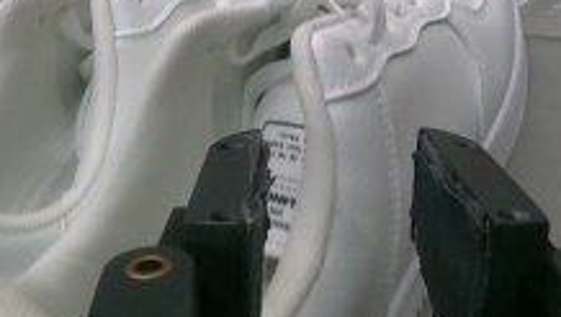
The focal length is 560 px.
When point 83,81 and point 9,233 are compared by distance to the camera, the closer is point 9,233.
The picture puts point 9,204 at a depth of 224 mm.
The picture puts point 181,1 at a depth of 205 mm.
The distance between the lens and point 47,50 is 224 mm.
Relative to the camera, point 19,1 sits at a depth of 205 mm.
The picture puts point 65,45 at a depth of 231 mm.
